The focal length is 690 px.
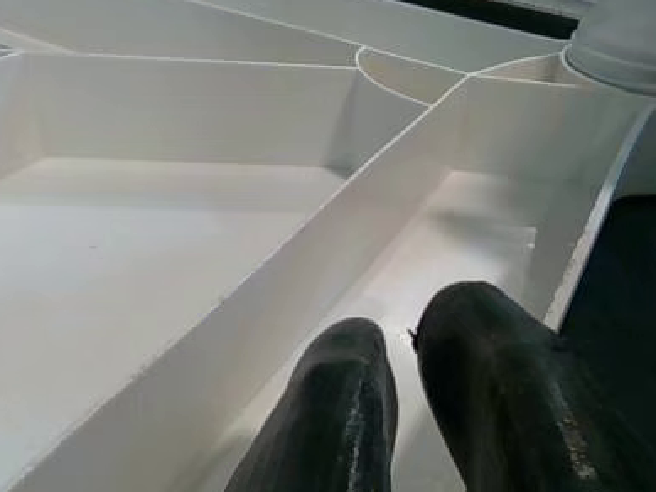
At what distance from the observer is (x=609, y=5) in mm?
221

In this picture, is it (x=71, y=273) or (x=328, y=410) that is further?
(x=71, y=273)

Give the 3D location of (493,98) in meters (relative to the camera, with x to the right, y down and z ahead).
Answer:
(0.055, -0.049, 0.226)

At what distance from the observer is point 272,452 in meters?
0.069

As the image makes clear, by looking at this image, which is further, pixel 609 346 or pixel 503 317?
pixel 609 346

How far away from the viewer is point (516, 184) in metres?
0.234

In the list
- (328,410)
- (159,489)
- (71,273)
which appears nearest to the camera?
(328,410)

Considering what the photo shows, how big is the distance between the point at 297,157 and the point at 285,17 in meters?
0.082

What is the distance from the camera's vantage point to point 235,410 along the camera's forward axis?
128mm

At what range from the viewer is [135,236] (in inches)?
7.15

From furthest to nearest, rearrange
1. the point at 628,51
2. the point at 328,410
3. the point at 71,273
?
1. the point at 628,51
2. the point at 71,273
3. the point at 328,410

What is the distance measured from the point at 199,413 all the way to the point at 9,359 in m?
0.046

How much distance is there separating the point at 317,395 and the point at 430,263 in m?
0.117

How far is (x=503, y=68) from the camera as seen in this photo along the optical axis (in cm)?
23.1

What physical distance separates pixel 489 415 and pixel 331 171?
0.160 m

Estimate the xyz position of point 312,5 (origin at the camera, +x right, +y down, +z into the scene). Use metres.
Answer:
(-0.006, -0.095, 0.272)

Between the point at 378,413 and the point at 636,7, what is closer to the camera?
the point at 378,413

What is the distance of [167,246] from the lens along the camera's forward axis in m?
0.179

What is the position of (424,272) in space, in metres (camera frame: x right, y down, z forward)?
(0.026, 0.007, 0.184)

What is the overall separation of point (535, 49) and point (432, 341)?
0.193 meters

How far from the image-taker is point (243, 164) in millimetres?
220

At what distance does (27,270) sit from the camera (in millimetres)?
165

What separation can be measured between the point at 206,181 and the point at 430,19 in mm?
113
